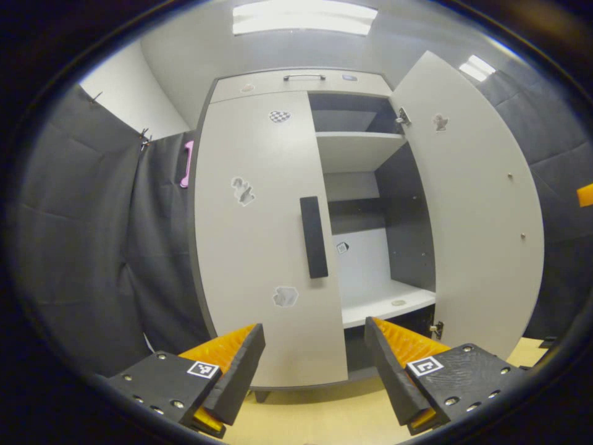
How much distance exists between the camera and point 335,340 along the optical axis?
308 mm

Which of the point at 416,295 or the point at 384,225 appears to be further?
the point at 384,225

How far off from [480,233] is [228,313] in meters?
0.474

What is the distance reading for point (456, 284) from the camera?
281 mm

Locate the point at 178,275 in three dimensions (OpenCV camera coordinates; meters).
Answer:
(-0.564, 0.278, 0.790)

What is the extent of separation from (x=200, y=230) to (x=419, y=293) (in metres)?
0.524

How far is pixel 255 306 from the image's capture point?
318mm

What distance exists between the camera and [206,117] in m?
0.379

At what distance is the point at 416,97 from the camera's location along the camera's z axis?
11.70 inches

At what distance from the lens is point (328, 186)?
64.4cm

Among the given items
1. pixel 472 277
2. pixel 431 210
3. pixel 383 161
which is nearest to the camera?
pixel 472 277

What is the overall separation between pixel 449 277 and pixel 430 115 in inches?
15.30

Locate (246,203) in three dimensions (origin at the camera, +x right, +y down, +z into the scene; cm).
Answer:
(-9.0, -3.8, 34.3)

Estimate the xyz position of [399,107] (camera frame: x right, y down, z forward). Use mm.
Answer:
(255, -336, 373)

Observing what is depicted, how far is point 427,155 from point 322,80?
0.360 meters

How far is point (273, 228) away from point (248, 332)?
22.7cm

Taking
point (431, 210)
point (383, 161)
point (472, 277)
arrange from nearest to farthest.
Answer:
1. point (472, 277)
2. point (431, 210)
3. point (383, 161)

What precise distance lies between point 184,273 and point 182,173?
0.573 metres

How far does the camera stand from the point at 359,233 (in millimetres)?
636

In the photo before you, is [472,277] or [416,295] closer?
[472,277]

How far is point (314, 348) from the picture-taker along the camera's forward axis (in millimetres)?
305

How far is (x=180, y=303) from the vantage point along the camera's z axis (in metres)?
0.770
